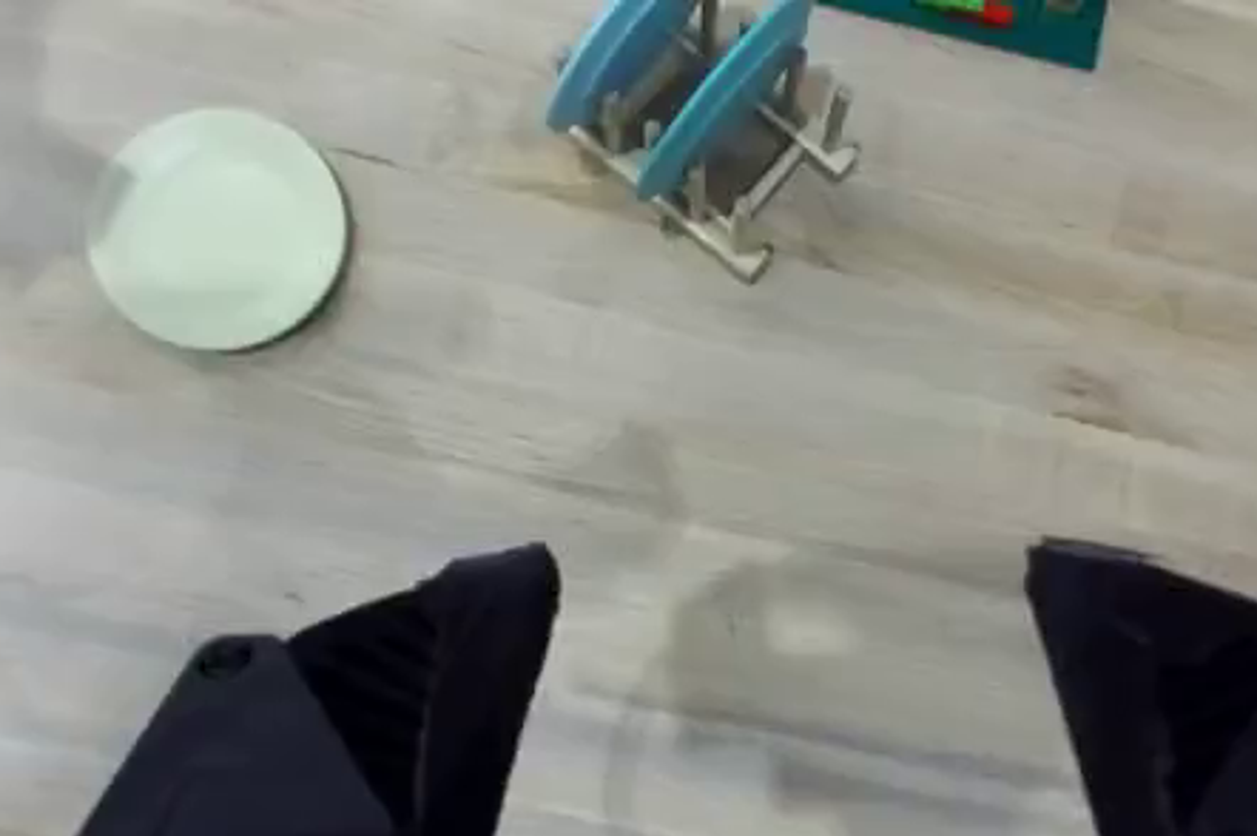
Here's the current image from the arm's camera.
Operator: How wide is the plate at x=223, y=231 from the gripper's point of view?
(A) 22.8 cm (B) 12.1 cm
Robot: (B)
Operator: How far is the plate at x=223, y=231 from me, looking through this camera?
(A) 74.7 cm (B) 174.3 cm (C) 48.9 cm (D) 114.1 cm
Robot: (C)
